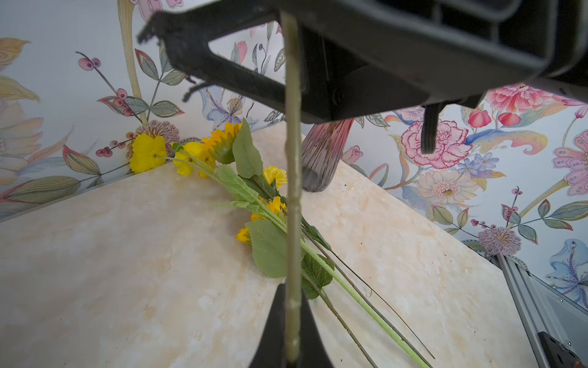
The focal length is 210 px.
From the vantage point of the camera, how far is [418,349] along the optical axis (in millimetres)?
299

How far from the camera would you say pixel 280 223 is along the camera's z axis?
0.30 metres

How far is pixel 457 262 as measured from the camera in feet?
1.57

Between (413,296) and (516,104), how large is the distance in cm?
47.1

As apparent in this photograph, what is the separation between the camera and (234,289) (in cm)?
26.6

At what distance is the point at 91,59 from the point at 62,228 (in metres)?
0.19

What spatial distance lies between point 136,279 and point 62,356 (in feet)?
0.23

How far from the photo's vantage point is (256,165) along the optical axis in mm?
354

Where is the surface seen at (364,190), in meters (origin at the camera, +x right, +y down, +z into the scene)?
(0.199, 0.028, 0.558)

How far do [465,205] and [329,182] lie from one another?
0.43m

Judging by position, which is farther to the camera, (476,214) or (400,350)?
(476,214)

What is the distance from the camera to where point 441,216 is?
0.63m

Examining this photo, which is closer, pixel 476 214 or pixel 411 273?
pixel 411 273

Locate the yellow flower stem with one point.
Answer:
(292,143)

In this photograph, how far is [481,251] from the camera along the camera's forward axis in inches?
23.93

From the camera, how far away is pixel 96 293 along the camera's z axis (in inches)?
8.47

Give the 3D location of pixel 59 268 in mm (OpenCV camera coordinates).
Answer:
(-246, 89, 218)

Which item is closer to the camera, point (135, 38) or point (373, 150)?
point (135, 38)
